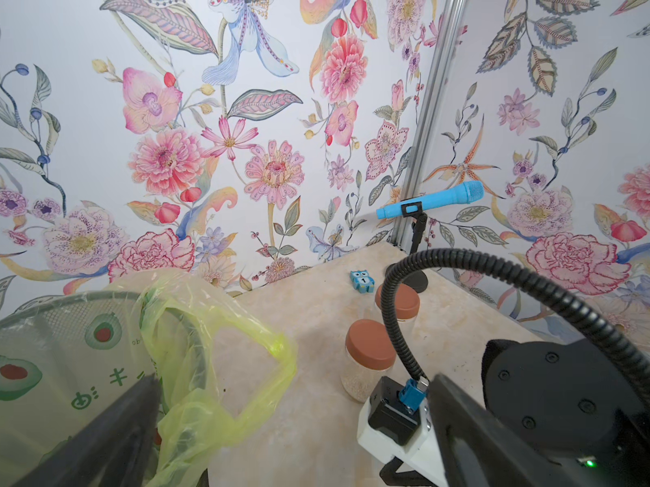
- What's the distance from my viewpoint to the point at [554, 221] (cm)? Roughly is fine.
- 67 cm or so.
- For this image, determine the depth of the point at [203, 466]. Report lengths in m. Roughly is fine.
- It's 0.18 m away.
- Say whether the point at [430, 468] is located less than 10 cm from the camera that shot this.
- Nope
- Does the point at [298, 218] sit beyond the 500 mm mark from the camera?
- Yep
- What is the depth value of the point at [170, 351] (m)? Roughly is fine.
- Roughly 0.26 m from the viewpoint.
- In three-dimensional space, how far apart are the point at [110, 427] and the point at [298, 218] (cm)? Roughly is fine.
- I'd say 64 cm.
